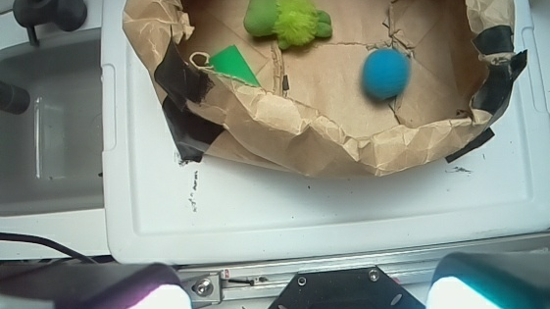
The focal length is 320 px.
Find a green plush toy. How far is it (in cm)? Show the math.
Pixel: (290, 17)
Edges: (244, 18), (330, 25)
Size in the image = sqrt((330 - 244)^2 + (25 - 18)^2) = 86 px
Real size: about 7.7 cm
Distance from the camera = focal length * real size / size in the image = 320 * 7.7 / 86 = 28.7 cm
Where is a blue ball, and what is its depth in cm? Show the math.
Pixel: (386, 66)
Edges: (385, 49), (385, 98)
Size in the image = 98 - 49 = 49 px
Real size: about 4.1 cm
Distance from the camera = focal length * real size / size in the image = 320 * 4.1 / 49 = 26.8 cm
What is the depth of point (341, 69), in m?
0.297
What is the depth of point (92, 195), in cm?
33.1
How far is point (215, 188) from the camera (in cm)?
29.3
